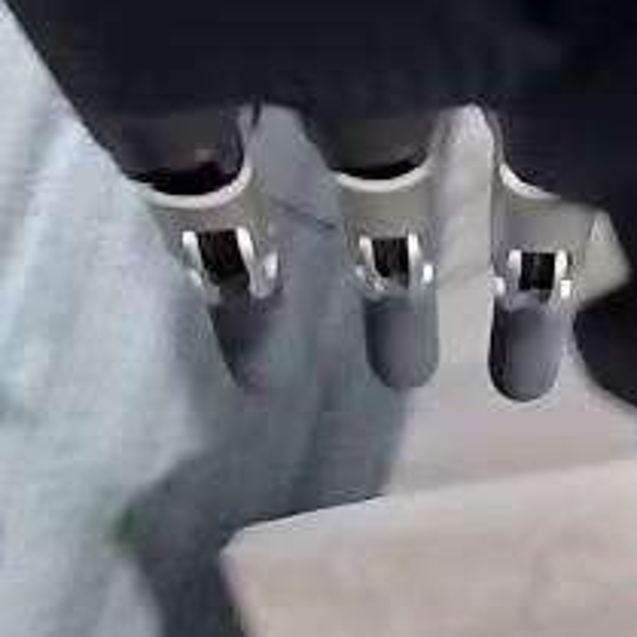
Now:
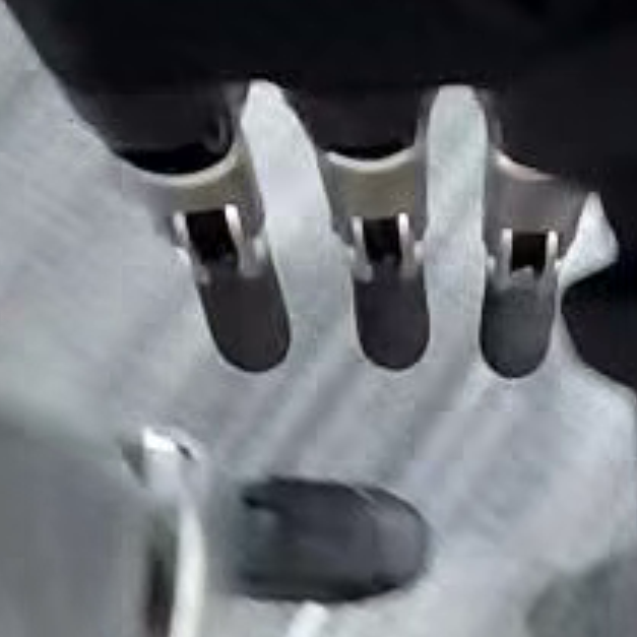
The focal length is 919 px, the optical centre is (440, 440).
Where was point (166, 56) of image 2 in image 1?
on the gripper
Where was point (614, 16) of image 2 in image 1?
on the gripper
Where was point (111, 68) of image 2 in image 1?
on the gripper
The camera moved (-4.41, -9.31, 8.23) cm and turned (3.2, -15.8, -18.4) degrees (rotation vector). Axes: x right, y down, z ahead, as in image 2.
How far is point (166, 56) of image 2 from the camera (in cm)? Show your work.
Match in image 1: it moves with the camera, so can't triangulate
Depth: about 8.0 cm
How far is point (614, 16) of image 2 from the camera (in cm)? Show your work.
Match in image 1: it moves with the camera, so can't triangulate
Depth: about 6.0 cm
